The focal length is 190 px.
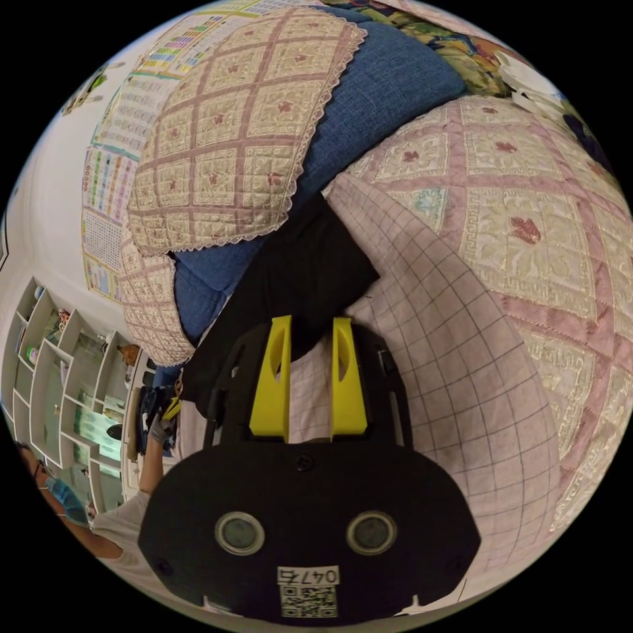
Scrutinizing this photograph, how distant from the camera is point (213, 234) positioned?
0.603 m

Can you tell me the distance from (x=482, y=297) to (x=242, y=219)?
0.688m

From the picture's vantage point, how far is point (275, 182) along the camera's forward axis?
46.9cm

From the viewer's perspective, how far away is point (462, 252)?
0.196m

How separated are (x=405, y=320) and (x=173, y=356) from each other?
5.794 feet

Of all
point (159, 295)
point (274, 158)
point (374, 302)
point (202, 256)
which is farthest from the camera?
point (159, 295)

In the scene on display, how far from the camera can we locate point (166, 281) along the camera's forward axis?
873 mm

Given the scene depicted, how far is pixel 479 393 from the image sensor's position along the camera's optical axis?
120mm

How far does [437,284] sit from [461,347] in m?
0.074

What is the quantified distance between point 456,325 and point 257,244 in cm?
71.1

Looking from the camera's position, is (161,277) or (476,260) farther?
(161,277)

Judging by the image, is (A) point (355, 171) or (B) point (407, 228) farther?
(A) point (355, 171)

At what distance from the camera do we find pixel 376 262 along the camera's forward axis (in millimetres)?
274

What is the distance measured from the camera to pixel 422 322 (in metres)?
0.189

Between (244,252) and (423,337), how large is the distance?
72.2 cm

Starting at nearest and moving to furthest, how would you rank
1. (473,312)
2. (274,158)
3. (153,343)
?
(473,312)
(274,158)
(153,343)

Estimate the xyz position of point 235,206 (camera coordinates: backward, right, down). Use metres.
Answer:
(-0.523, -0.284, -0.395)

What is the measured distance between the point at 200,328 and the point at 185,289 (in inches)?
11.86

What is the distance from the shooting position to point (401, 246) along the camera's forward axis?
235 millimetres

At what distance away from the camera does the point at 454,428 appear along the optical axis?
129 millimetres

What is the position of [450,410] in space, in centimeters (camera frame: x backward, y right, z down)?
(-13.8, 12.4, 8.3)

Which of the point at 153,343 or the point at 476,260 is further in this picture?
the point at 153,343

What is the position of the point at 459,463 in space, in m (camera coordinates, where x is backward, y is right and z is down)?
(-0.110, 0.129, 0.129)
